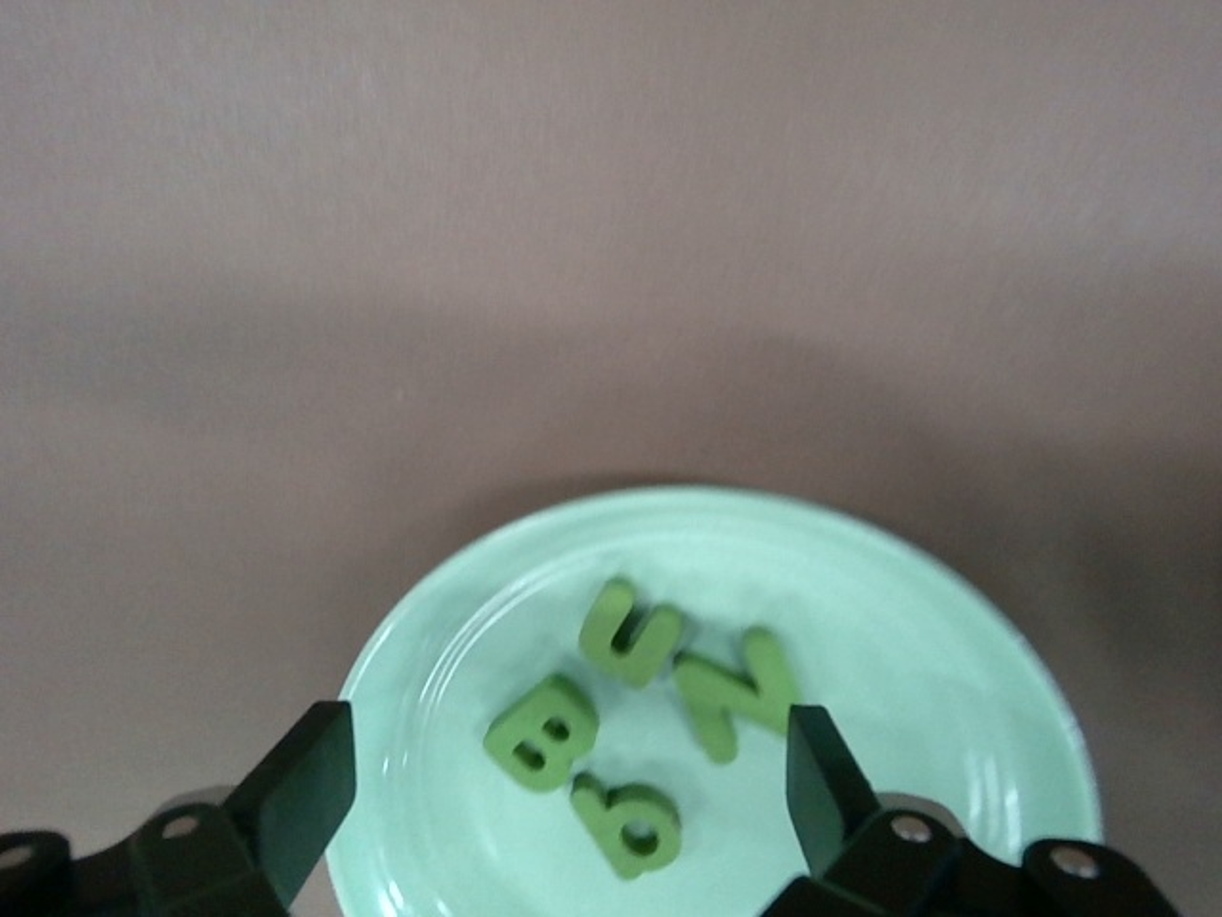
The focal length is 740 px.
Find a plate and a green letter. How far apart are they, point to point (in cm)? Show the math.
Plate: at (948, 711), depth: about 19.1 cm
Green letter: at (537, 740), depth: about 20.4 cm
Difference across the image: about 10.9 cm
Depth difference = 20.4 - 19.1 = 1.3 cm
Total distance = sqrt(difference across the image^2 + depth difference^2) = sqrt(10.9^2 + 1.3^2) = 11.0 cm
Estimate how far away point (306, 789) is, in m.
0.128
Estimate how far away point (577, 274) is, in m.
0.186
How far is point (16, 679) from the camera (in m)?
0.233
